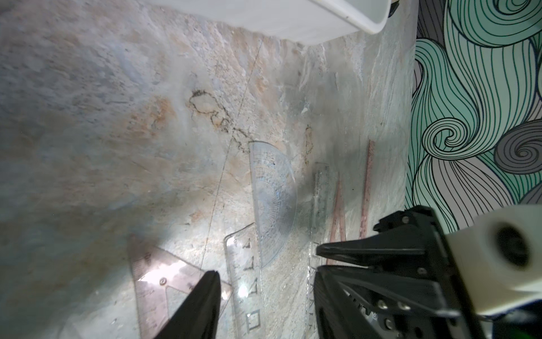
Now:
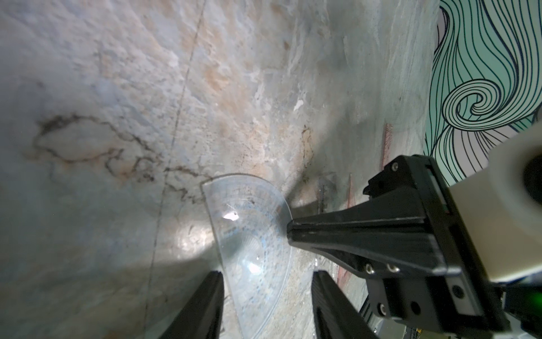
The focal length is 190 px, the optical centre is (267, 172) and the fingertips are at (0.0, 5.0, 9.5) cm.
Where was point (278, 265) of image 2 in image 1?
[285, 216]
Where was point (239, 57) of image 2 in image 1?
[273, 76]
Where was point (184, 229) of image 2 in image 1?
[237, 166]
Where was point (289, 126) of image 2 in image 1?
[298, 122]
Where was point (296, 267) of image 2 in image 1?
[297, 226]
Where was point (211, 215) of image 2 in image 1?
[251, 163]
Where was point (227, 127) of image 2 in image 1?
[264, 113]
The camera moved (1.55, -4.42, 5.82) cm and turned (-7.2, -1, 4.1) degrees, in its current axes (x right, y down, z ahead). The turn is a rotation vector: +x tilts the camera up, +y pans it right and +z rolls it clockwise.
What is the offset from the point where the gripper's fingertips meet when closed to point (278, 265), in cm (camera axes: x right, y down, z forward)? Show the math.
In image 1: (285, 216)
Lens distortion: small
Without the rotation = (285, 216) rotated by (7.2, 1, -4.1) degrees = (290, 190)
Shift in y = 190 − 265 = -75 px
Pixels from centre = 190 − 172 = 18 px
Depth = (focal length × move down − pixels from centre × move ahead) ÷ shift = (190 × (-4.42) − 18 × 5.82) ÷ (-75) = (-839.8 − 104.76) ÷ (-75) = -944.56 ÷ (-75) = 12.6 cm
Right of the camera ≈ 0.7 cm
Down from the camera ≈ 5.7 cm
From the fingertips = (right, down, depth) − fingertips = (0.7, 5.7, 12.6) − (0.0, 5.0, 9.5) = (0.7, 0.7, 3.1) cm
Between the fingers? no
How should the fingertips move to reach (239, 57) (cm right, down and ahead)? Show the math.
In image 1: (273, 76)
Lens distortion: small
Without the rotation = (273, 76) rotated by (7.2, 1, -4.1) degrees = (269, 43)
Shift in x = 269 − 239 = 30 px
Pixels from centre = 269 − 267 = 2 px
Depth = (focal length × move right − pixels from centre × move ahead) ÷ shift = (190 × 1.55 − 2 × 5.82) ÷ 30 = (294.5 − 11.64) ÷ 30 = 282.86 ÷ 30 = 9.4 cm
Right of the camera ≈ -1.4 cm
Down from the camera ≈ -5.3 cm
From the fingertips = (right, down, depth) − fingertips = (-1.4, -5.3, 9.4) − (0.0, 5.0, 9.5) = (-1.4, -10.3, -0.1) cm
Between the fingers? no
